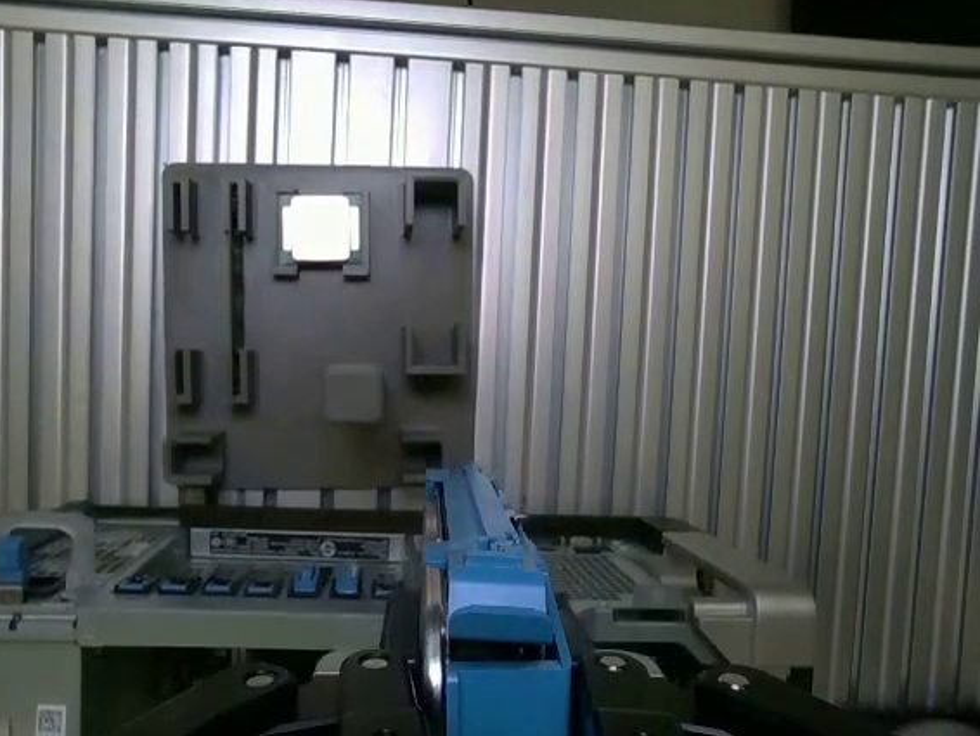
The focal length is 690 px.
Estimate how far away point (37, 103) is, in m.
0.45
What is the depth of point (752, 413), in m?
0.49
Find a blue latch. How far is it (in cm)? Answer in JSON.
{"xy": [12, 555], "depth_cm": 30.3}
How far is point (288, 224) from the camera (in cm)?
44.3
